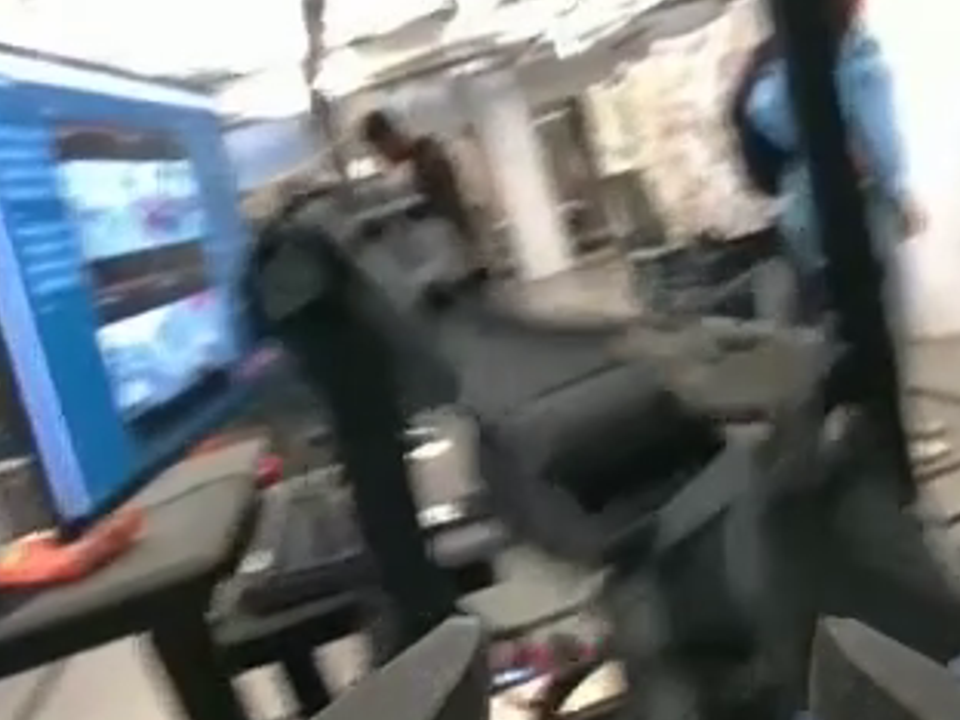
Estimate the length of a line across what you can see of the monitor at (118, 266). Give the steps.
Actual size: about 40.0 cm
Edge pixels: (55, 62), (176, 450)
Size in the image = sqrt((176 - 55)^2 + (450 - 62)^2) = 406 px
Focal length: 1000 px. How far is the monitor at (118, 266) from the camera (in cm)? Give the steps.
Depth = focal length * actual size / size in the image = 1000 * 40.0 / 406 = 98.5 cm
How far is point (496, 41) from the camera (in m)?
4.93
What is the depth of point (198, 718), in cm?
104.1
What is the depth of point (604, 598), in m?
0.32
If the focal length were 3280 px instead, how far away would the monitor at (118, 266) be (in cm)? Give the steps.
Depth = focal length * actual size / size in the image = 3280 * 40.0 / 406 = 323.2 cm
